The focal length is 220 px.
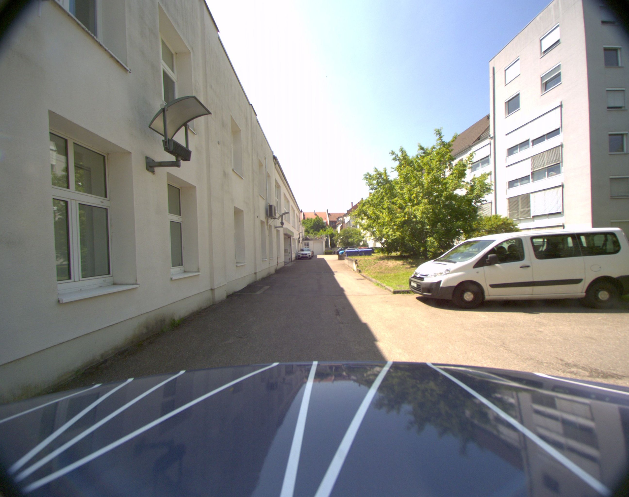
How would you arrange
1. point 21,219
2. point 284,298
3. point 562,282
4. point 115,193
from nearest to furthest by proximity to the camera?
point 21,219
point 115,193
point 562,282
point 284,298

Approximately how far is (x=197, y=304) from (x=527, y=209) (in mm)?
26344

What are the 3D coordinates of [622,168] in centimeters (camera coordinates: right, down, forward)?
(2123, -571, 1531)

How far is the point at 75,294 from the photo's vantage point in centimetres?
322

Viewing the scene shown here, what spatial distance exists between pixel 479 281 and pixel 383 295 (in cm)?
316

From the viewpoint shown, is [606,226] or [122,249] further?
[606,226]

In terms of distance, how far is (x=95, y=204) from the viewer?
3632mm

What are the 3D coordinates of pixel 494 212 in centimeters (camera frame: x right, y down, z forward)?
(1842, -396, 2275)

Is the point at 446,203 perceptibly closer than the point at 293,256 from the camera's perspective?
Yes

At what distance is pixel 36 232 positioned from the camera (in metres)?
2.49

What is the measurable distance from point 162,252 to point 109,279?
0.97 m

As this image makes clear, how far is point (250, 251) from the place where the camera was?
1037 cm

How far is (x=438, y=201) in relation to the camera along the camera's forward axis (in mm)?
12466

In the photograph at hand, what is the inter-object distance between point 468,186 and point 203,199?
1233cm

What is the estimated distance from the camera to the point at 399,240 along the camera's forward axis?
13363 mm

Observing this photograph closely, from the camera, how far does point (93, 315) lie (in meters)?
3.09

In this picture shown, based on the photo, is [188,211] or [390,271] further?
[390,271]

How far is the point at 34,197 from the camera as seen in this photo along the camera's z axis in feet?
8.19

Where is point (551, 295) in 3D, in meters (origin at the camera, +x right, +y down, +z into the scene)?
(5.55, 1.05, 5.19)

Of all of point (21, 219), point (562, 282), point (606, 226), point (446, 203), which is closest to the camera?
point (21, 219)

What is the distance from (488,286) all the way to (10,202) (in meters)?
8.03

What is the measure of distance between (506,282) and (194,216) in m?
7.84

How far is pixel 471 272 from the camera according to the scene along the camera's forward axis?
5.36 m
